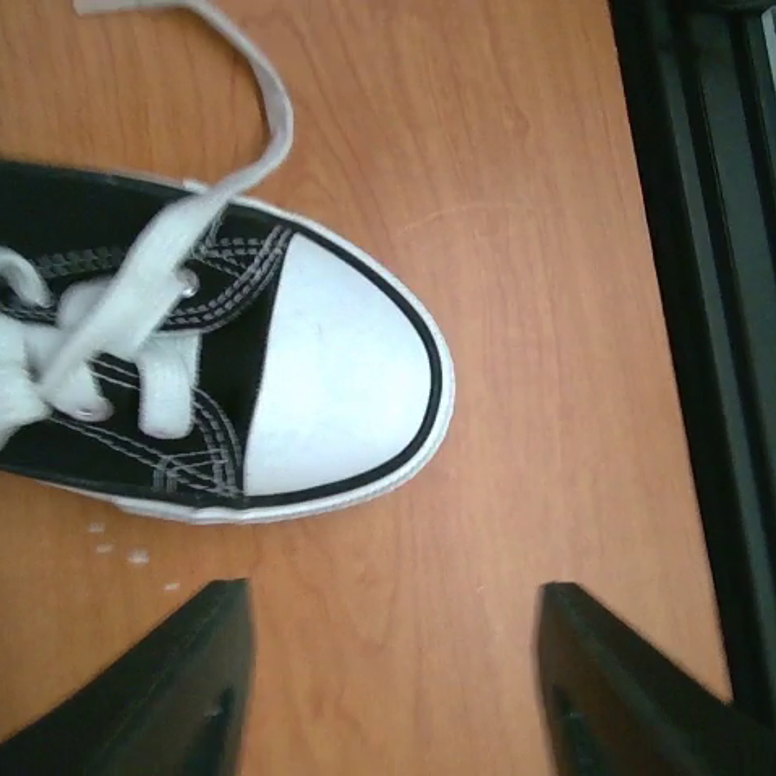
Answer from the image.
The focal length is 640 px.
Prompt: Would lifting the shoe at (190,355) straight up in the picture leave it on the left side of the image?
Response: yes

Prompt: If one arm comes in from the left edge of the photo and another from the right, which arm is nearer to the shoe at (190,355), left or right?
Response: left

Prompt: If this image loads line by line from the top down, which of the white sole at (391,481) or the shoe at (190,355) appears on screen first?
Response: the shoe

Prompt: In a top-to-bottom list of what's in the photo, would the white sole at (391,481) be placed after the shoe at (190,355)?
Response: yes

